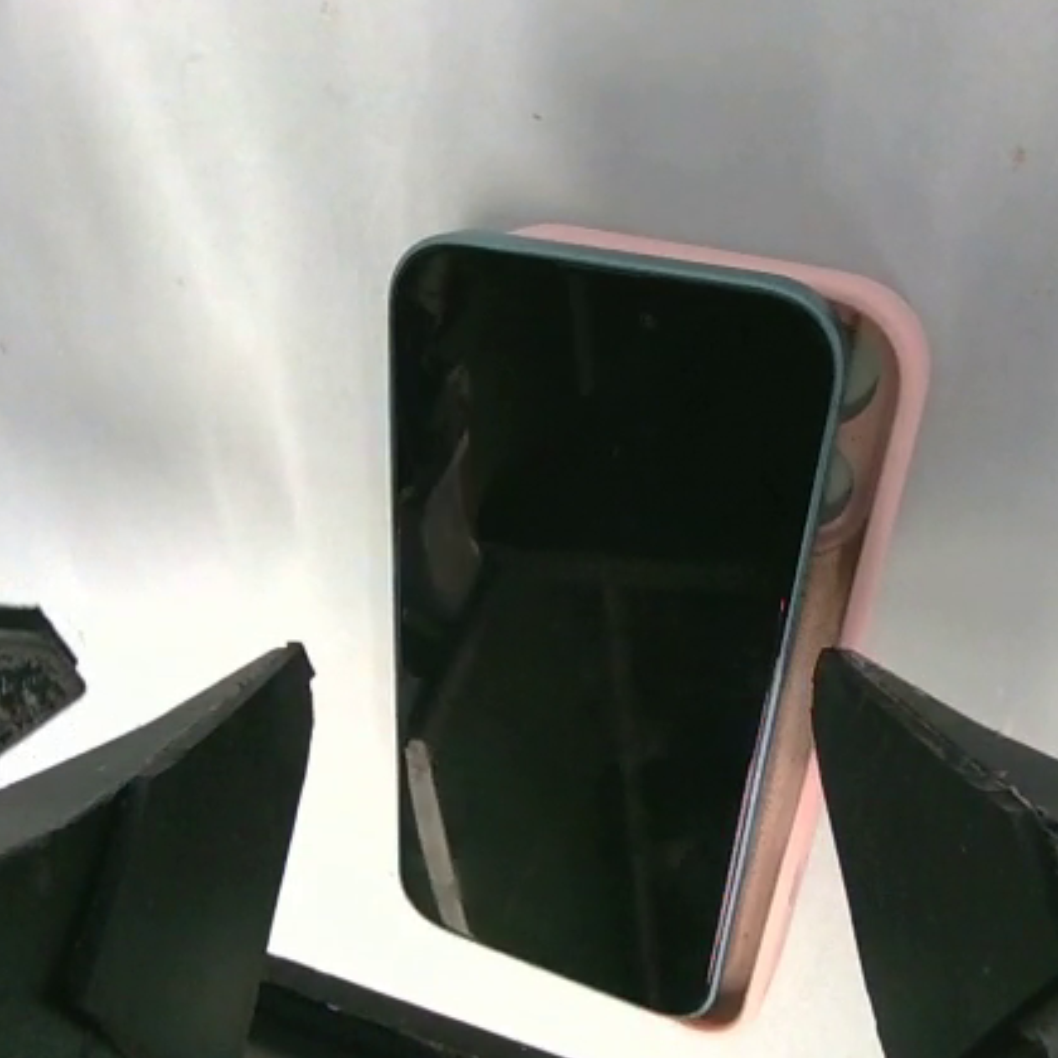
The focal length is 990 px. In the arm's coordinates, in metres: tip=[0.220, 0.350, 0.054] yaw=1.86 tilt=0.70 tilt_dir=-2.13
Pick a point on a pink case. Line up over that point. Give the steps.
Pink case: at (880, 437)
Spot straight below the gripper: (619, 625)
Offset right in the image ≈ 0.036 m
Offset up in the image ≈ 0.033 m
Image right, in the arm's axes = (cos(yaw), sin(yaw)) = (cos(1.86), sin(1.86)) = (-0.285, 0.958)
Image up, in the arm's axes = (-sin(yaw), cos(yaw)) = (-0.958, -0.285)
Move = offset right · image right + offset up · image up = 0.036 · (-0.285, 0.958) + 0.033 · (-0.958, -0.285) = (-0.042, 0.025) m
Goal = tip + move = (0.220, 0.350) + (-0.042, 0.025) = (0.178, 0.375) m
Distance to move = √((-0.042)² + 0.025²) = 0.049 m
Lined up already (within 0.02 m)? 0.049 ≥ 0.02, so no
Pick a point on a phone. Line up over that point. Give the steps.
Phone: at (618, 479)
Spot straight below the gripper: (619, 625)
Offset right in the image ≈ 0.000 m
Offset up in the image ≈ 0.026 m
Image right, in the arm's axes = (cos(yaw), sin(yaw)) = (cos(1.86), sin(1.86)) = (-0.285, 0.958)
Image up, in the arm's axes = (-sin(yaw), cos(yaw)) = (-0.958, -0.285)
Move = offset right · image right + offset up · image up = 0.000 · (-0.285, 0.958) + 0.026 · (-0.958, -0.285) = (-0.025, -0.007) m
Goal = tip + move = (0.220, 0.350) + (-0.025, -0.007) = (0.195, 0.343) m
Distance to move = √((-0.025)² + (-0.007)²) = 0.026 m
Lined up already (within 0.02 m)? 0.026 ≥ 0.02, so no
